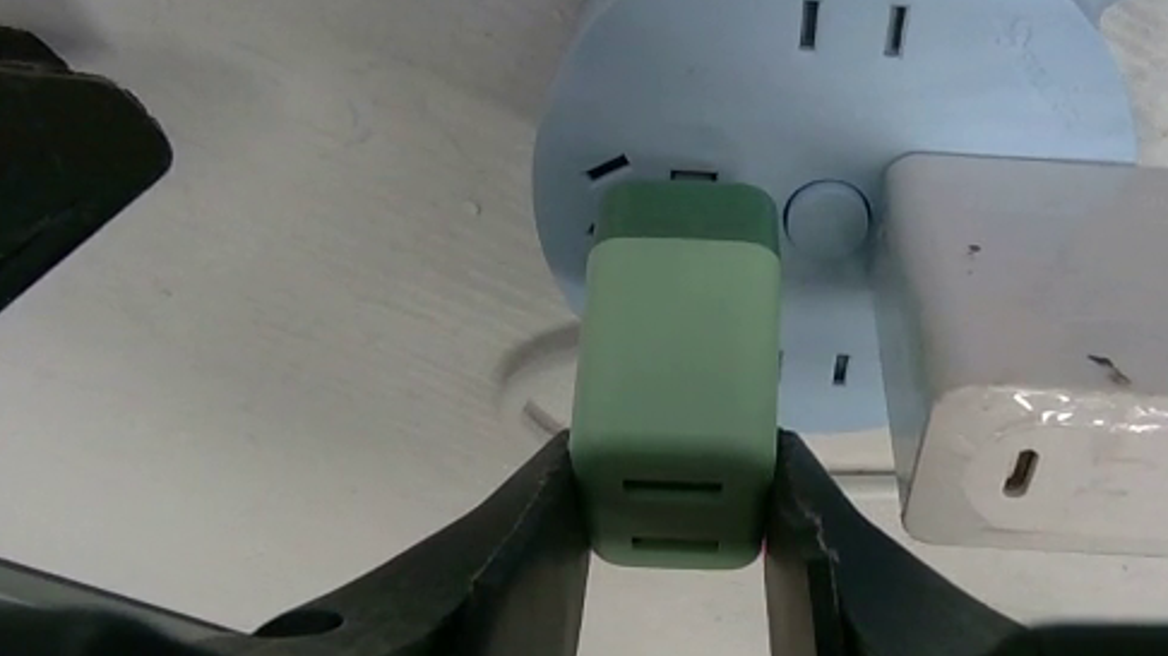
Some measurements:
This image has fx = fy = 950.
Suppose the fingers open to 2 inches. Is the green plug near (674, 431) narrow enough to slip between them? -> yes
Is the white charger plug near (1116, 380) to the right of the green plug near (674, 431) or to the left of it, in the image? -> right
